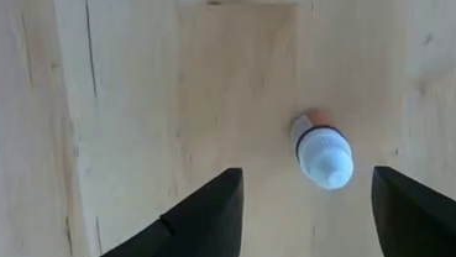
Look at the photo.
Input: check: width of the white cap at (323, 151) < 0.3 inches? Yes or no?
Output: No
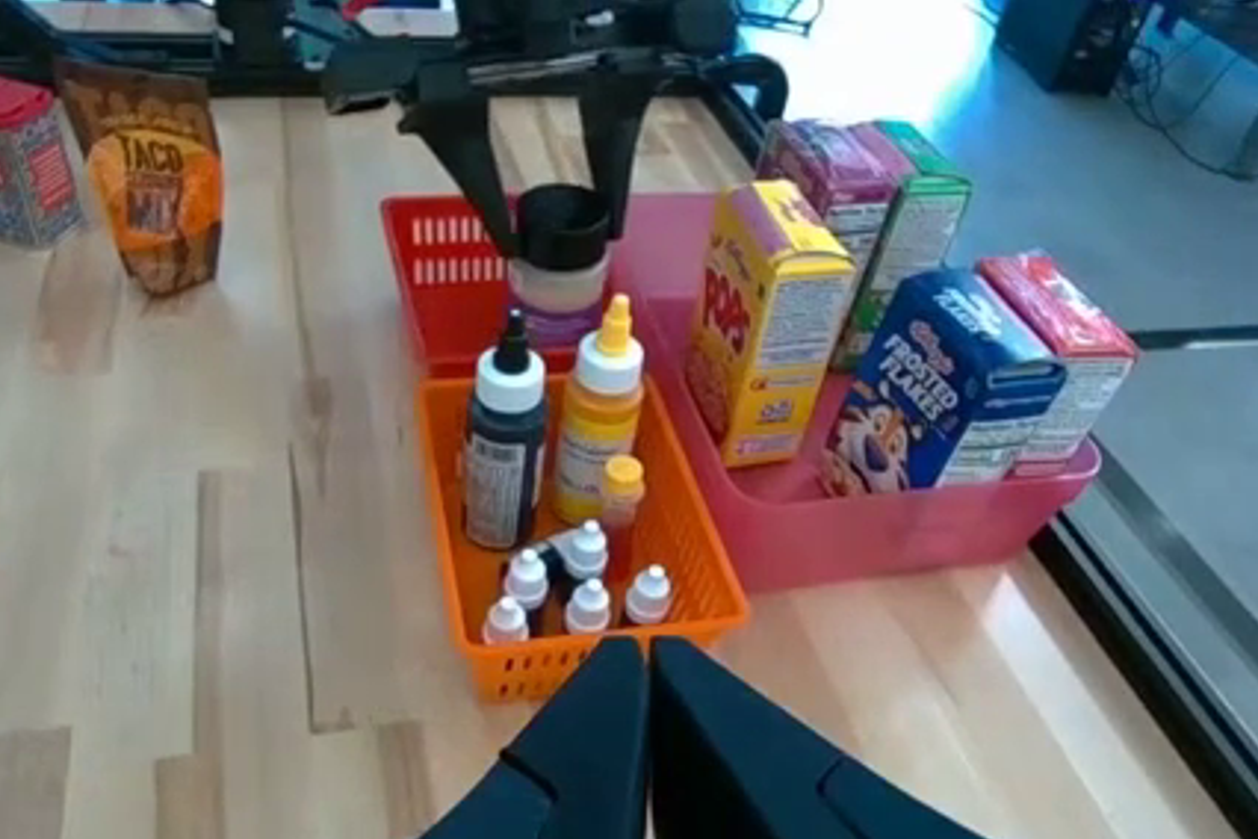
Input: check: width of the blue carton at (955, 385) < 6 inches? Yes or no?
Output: Yes
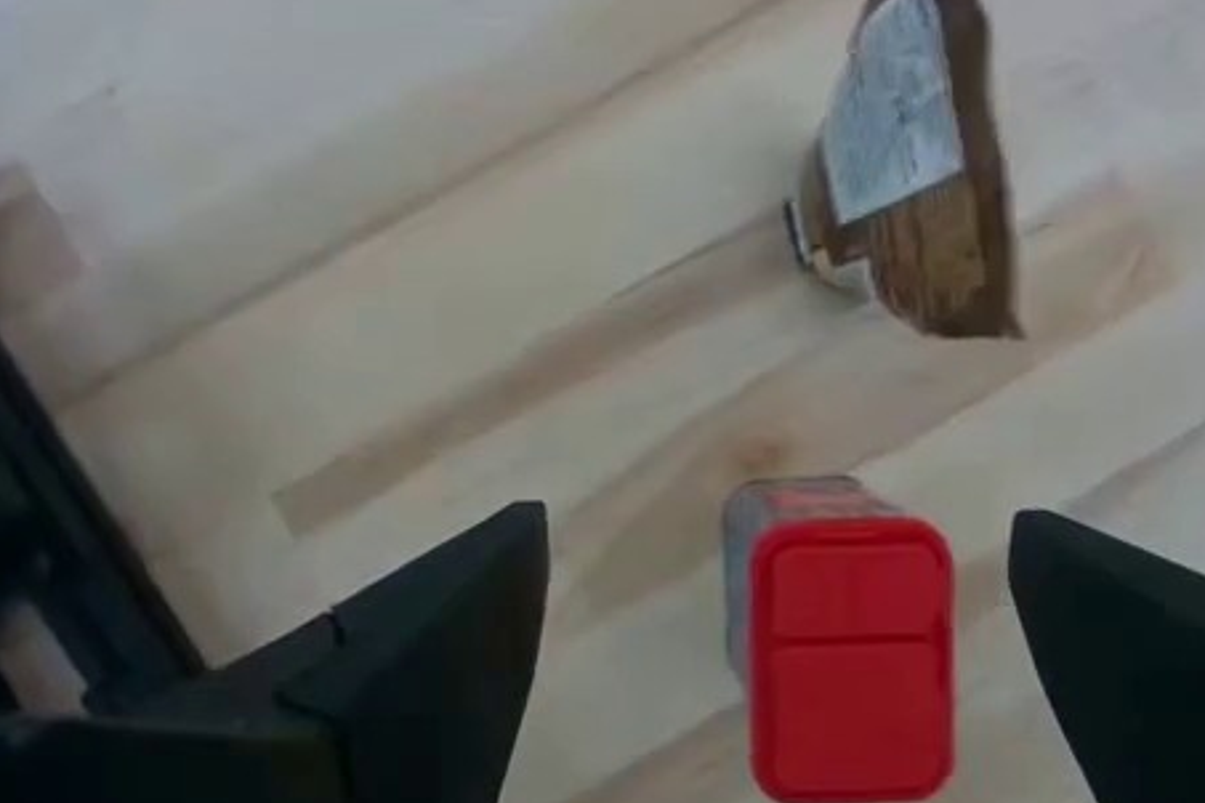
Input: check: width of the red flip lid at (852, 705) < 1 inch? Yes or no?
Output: No
